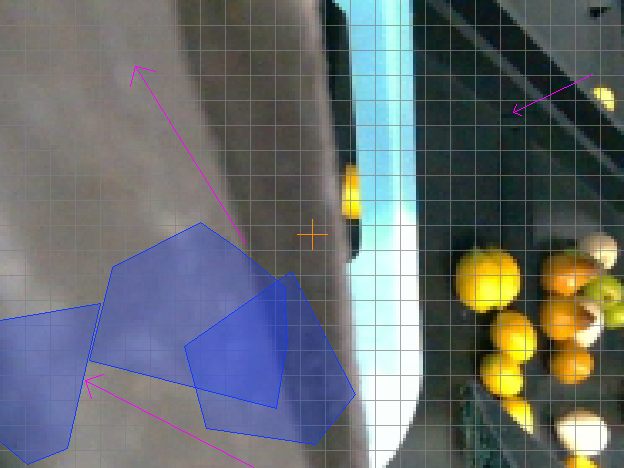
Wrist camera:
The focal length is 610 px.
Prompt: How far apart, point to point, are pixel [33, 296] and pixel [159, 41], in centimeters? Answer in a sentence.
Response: I'd say 2.5 cm.

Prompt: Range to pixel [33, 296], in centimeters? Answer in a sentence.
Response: It's about 5.1 cm away.

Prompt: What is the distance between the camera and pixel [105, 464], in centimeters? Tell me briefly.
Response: Roughly 5.3 cm from the viewpoint.

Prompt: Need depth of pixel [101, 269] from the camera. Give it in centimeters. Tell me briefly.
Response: Close to 5.4 cm.

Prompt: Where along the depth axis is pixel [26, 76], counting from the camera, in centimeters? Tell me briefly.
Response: Roughly 5.1 cm from the viewpoint.

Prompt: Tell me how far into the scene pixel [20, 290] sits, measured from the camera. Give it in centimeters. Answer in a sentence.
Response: The camera is 5.0 cm from pixel [20, 290].

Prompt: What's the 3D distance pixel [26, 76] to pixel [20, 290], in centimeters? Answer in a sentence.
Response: I get 1.7 cm.

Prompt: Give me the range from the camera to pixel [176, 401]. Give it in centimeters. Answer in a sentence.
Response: It's 5.8 cm away.

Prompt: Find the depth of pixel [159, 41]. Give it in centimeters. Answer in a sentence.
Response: I'd estimate 5.6 cm.

